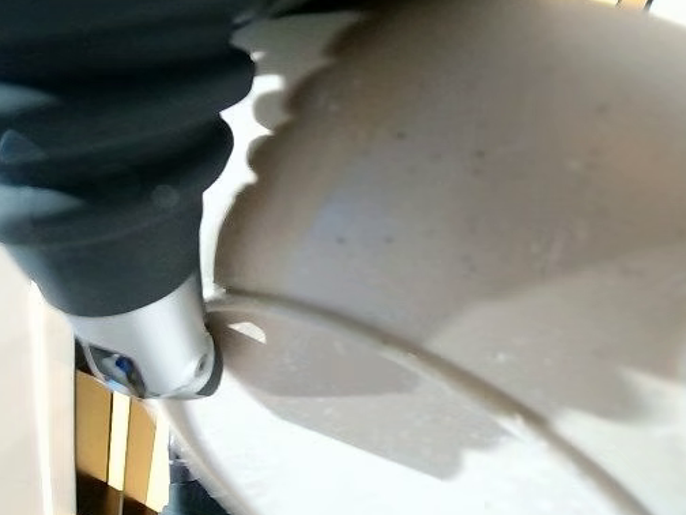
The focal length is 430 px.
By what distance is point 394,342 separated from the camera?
7.5 centimetres

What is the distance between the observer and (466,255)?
0.070 metres

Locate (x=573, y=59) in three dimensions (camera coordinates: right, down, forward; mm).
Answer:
(30, -26, 62)

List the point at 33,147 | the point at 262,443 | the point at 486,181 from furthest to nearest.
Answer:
the point at 262,443
the point at 486,181
the point at 33,147

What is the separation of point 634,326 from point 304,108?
0.202 feet

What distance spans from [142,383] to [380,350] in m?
0.050

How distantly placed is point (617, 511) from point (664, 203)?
56 mm

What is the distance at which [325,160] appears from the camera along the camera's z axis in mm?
69

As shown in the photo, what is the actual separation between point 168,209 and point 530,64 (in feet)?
0.175

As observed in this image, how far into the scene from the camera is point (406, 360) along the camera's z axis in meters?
0.074

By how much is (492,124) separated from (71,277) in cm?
6.5

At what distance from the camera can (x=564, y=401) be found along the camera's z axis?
0.243 feet

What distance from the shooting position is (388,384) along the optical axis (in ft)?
0.258

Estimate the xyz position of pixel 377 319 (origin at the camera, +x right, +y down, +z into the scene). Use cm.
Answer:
(0.6, 1.1, 7.4)

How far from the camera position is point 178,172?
0.059 m

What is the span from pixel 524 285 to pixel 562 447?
31 millimetres

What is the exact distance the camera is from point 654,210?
0.068 metres

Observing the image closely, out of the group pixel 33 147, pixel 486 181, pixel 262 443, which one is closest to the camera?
pixel 33 147

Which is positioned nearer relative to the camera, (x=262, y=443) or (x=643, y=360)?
(x=643, y=360)

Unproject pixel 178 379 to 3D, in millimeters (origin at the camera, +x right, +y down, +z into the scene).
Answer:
(-33, 25, 83)

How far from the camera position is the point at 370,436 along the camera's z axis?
0.307ft

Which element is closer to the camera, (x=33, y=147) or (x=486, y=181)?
(x=33, y=147)
